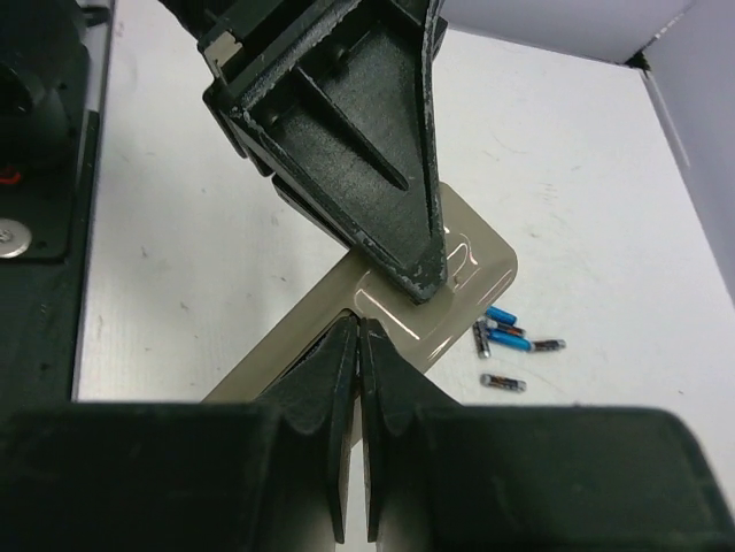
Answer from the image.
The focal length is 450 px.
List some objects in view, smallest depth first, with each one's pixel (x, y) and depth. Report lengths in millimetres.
blue battery: [515, 342], 414 mm
blue battery: [494, 313], 417 mm

